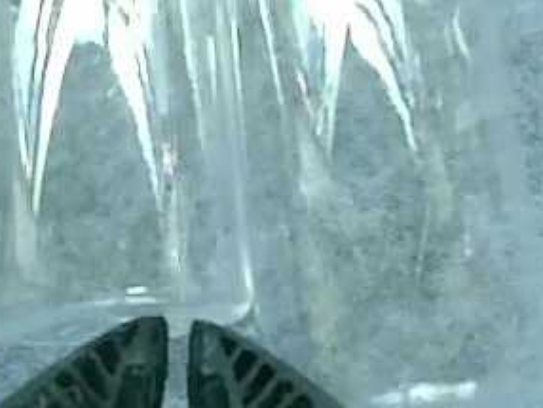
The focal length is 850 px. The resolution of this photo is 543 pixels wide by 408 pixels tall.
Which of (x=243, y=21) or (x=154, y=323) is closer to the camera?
(x=154, y=323)

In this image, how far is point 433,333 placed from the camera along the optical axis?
0.144 meters

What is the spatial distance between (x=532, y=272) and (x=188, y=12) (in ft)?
0.252

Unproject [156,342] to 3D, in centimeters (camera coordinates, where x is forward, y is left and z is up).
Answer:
(12.0, 1.6, -1.9)

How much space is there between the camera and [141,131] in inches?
6.06

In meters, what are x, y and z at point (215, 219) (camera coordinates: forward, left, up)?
(0.151, 0.010, -0.003)

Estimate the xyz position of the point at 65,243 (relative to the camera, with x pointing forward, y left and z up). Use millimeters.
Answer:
(151, 37, -7)

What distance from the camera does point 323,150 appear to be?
5.98 inches

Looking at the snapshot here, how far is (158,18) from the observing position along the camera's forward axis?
0.520 feet

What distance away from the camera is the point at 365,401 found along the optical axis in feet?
0.468

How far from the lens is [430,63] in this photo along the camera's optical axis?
15.4 cm

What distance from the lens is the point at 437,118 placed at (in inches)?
5.98

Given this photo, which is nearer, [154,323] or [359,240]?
[154,323]

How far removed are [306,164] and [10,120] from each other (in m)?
0.055

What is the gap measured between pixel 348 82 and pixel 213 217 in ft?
0.113

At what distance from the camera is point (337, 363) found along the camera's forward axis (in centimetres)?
14.4

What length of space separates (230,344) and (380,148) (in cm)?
4.8

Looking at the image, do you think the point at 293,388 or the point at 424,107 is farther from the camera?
the point at 424,107

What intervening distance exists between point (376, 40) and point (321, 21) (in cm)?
1.1

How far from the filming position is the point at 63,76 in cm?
15.7

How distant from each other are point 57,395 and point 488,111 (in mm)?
89
